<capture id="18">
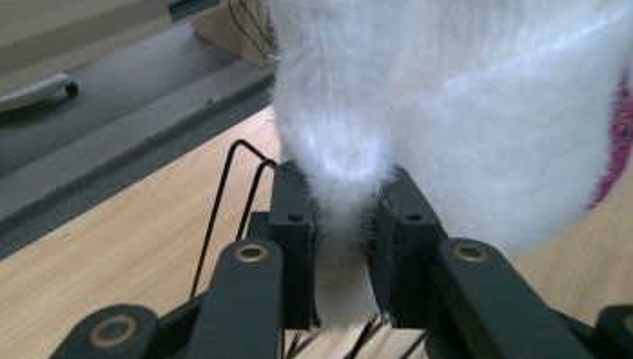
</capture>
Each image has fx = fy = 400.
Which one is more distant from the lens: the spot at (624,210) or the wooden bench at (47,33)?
the wooden bench at (47,33)

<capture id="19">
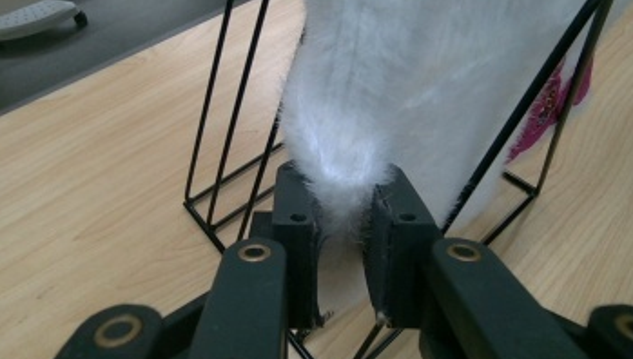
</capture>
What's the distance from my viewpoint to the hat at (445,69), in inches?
3.9 in

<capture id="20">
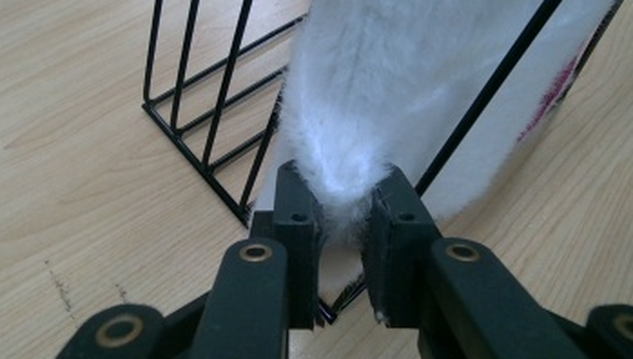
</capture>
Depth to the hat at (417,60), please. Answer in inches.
3.7 in

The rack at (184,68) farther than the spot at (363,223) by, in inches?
3.8 in

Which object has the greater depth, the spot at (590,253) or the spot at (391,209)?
the spot at (590,253)

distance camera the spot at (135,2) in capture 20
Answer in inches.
11.1 in

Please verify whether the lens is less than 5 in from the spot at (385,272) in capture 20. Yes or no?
yes

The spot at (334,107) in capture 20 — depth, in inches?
3.7 in

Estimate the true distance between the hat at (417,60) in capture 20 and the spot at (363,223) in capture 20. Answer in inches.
1.6 in

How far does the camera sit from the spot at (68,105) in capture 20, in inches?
9.0 in

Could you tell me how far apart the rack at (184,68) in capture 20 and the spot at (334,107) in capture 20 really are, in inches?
5.0 in

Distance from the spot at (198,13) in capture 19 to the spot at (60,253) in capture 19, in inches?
61.7 in

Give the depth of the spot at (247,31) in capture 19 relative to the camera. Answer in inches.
16.8 in

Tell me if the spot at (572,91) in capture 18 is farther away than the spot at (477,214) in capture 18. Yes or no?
no

